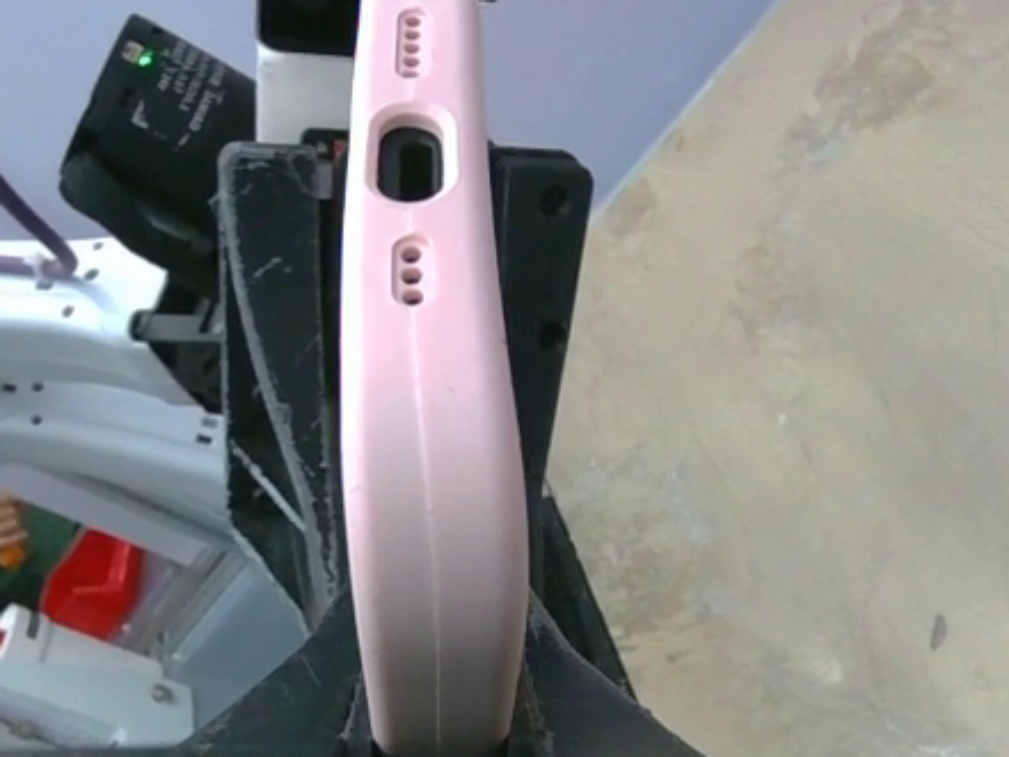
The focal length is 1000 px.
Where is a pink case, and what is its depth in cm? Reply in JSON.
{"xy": [431, 449], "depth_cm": 7.7}
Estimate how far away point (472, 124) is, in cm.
9.4
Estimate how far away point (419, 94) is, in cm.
9.5
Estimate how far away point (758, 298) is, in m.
0.559
